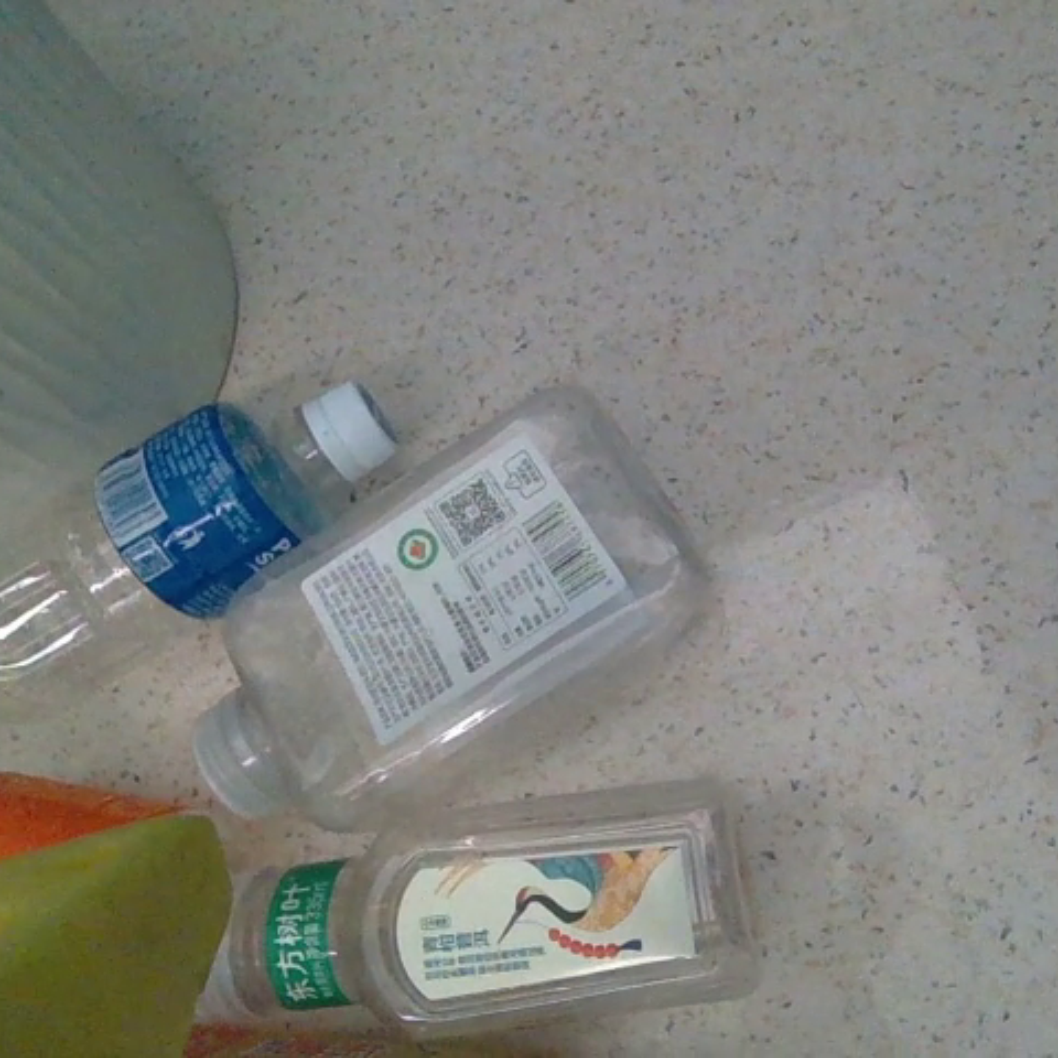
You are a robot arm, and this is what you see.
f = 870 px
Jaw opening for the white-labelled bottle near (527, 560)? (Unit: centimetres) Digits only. 8.7
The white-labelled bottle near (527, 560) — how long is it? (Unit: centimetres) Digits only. 16.1
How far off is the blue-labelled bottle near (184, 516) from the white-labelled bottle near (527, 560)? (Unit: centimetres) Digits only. 11.0
